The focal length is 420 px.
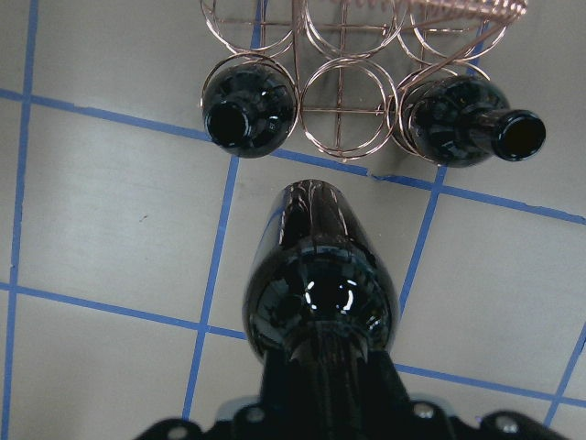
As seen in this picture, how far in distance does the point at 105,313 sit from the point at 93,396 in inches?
4.97

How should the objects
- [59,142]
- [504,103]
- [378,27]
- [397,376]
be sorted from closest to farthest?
[397,376] → [504,103] → [378,27] → [59,142]

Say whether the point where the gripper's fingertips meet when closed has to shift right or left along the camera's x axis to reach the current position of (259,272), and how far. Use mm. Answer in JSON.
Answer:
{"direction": "left", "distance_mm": 29}

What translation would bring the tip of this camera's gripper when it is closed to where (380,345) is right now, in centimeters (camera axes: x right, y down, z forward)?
(2.3, -0.8, 1.4)

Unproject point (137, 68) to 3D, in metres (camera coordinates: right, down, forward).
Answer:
(-0.179, -0.166, 0.470)

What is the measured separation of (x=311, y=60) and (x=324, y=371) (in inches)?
15.74

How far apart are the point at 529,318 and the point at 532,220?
12.8 cm

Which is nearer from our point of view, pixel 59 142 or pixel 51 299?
pixel 59 142

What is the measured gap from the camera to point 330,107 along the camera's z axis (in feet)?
1.56

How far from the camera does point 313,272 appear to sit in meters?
0.18

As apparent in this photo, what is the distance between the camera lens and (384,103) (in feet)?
1.52

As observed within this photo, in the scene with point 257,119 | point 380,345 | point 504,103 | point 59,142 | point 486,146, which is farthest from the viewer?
point 59,142

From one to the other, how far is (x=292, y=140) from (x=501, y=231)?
0.892 feet

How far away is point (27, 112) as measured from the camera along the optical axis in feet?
1.58

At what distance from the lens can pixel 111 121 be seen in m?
0.48

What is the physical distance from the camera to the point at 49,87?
47.6cm

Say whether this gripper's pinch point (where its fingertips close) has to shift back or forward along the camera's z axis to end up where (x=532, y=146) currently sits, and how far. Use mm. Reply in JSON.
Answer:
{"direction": "forward", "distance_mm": 77}

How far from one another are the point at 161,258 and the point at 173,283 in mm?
35

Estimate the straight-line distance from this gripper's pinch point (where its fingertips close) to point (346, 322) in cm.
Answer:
2.1

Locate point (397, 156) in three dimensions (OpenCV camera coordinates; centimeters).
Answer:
(11.4, -7.0, 48.7)

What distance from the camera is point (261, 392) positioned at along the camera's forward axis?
0.418ft

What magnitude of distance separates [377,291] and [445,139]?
180 millimetres

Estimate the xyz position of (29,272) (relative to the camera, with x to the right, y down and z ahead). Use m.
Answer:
(-0.337, 0.069, 0.529)

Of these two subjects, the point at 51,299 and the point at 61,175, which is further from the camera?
the point at 51,299

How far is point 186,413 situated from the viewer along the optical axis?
1.886 ft

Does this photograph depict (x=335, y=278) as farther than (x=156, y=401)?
No

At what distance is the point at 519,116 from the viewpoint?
9.10 inches
